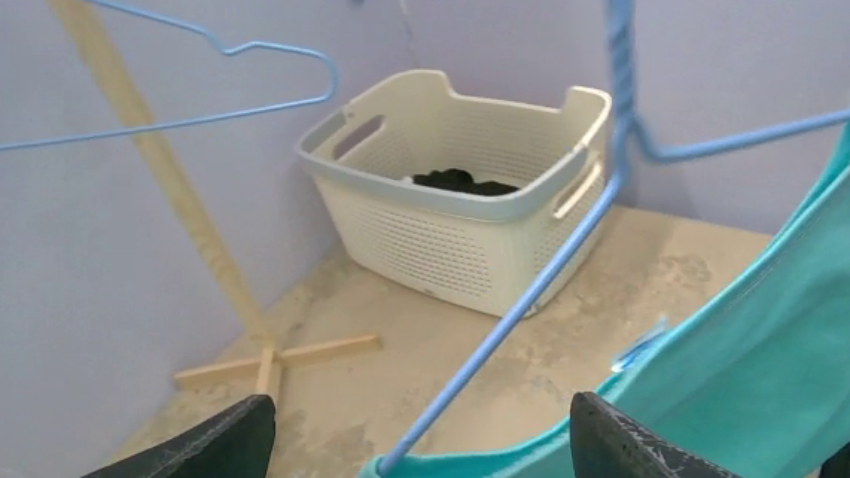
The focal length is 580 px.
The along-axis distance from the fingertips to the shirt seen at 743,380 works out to 6.5 cm.
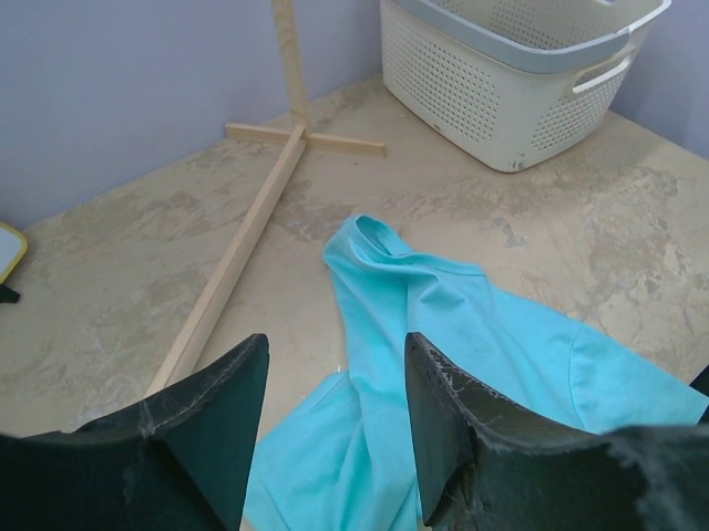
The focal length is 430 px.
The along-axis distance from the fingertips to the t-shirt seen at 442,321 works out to 16.7 cm.
